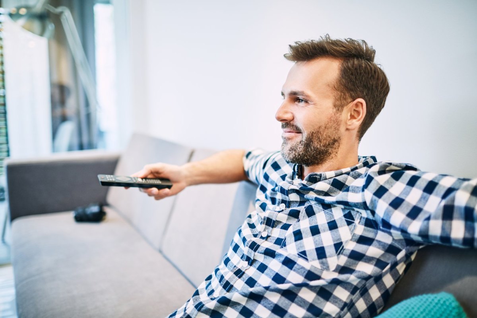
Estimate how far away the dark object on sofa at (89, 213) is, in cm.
198.8
